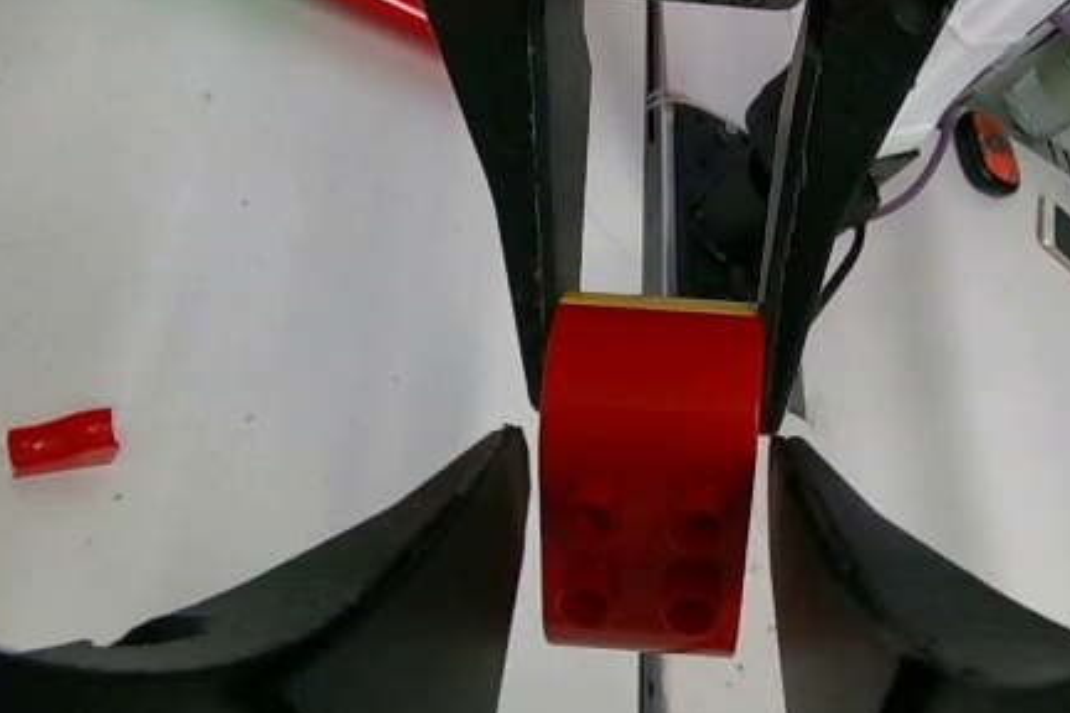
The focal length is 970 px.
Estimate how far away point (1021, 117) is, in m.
1.021
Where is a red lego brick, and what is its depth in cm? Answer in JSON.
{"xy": [650, 382], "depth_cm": 13.7}
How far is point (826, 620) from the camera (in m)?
0.096
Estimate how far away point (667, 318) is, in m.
0.145
